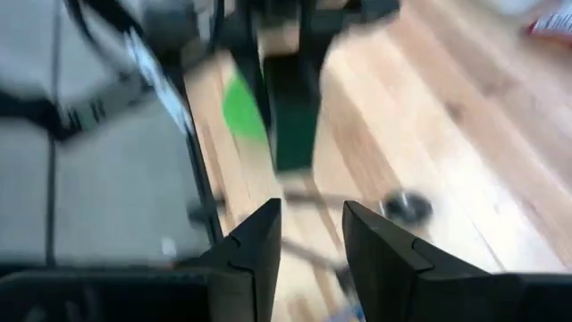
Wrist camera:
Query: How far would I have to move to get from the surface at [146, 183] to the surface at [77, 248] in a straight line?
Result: roughly 539 mm
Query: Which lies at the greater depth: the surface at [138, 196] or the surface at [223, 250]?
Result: That's the surface at [138, 196].
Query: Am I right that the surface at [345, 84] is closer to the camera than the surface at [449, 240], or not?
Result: no
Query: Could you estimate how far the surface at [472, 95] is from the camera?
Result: Close to 341 mm.
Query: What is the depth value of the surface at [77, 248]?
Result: It's 1617 mm away.
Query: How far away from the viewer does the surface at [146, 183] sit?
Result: Its depth is about 1602 mm.
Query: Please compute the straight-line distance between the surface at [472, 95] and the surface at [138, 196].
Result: It's about 1646 mm.
